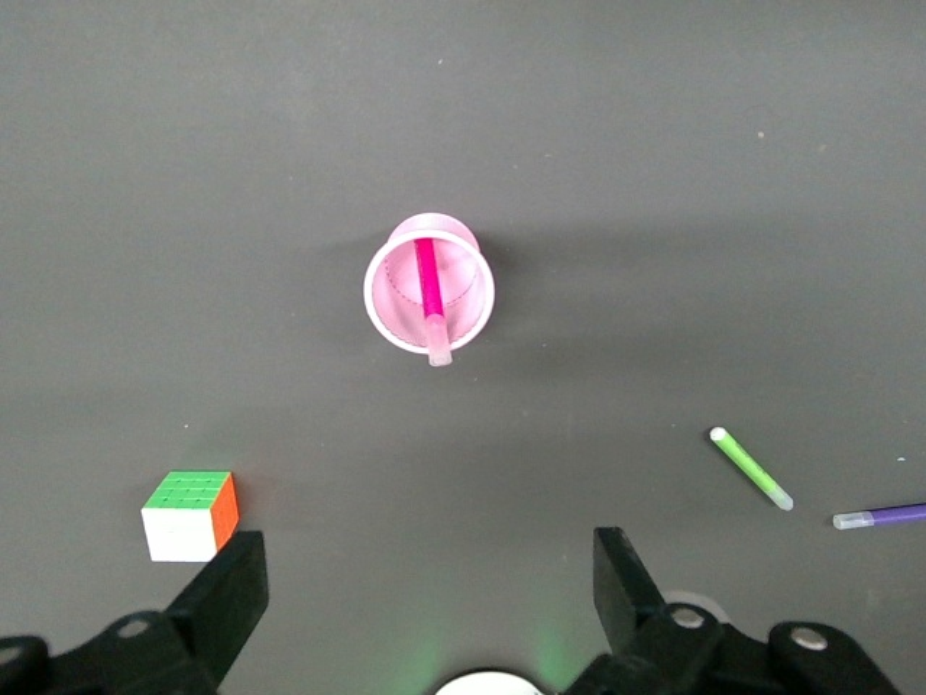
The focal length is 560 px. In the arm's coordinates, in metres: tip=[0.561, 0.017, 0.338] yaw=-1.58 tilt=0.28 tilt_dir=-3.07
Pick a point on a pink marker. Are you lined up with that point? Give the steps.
Pink marker: pixel (436, 325)
Where the gripper would land: (443, 319)
Gap right in the picture ~ -0.005 m
Gap up in the picture ~ -0.003 m
Picture right, in the arm's axes = (cos(yaw), sin(yaw)) = (cos(-1.58), sin(-1.58)) = (-0.009, -1.000)
Picture up, in the arm's axes = (-sin(yaw), cos(yaw)) = (1.000, -0.009)
Move = gap right * picture right + gap up * picture up = -0.005 * (-0.009, -1.000) + (-0.003) * (1.000, -0.009) = (-0.003, 0.005) m
Target = tip + move = (0.561, 0.017) + (-0.003, 0.005) = (0.558, 0.022) m
Length of the move = sqrt((-0.003)**2 + 0.005**2) = 0.006 m
Lined up (within 0.02 m)? 0.006 < 0.02, so yes
